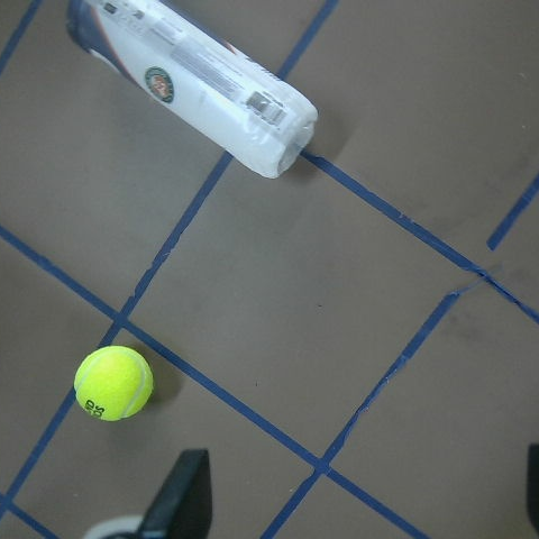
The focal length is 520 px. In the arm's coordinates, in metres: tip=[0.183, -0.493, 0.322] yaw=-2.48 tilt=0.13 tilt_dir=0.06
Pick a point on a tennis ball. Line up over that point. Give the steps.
Tennis ball: at (113, 378)
Going straight down, the gripper lands at: (381, 322)
Offset right in the image: about -0.236 m
Offset up in the image: about -0.043 m
Image right, in the arm's axes = (cos(yaw), sin(yaw)) = (cos(-2.48), sin(-2.48)) = (-0.789, -0.614)
Image up, in the arm's axes = (-sin(yaw), cos(yaw)) = (0.614, -0.789)
Move = offset right * image right + offset up * image up = -0.236 * (-0.789, -0.614) + (-0.043) * (0.614, -0.789) = (0.160, 0.179) m
Target = tip + move = (0.183, -0.493) + (0.160, 0.179) = (0.343, -0.314) m
Length of the move = sqrt(0.160^2 + 0.179^2) = 0.240 m
Lined up already (within 0.02 m)? 0.240 >= 0.02, so no
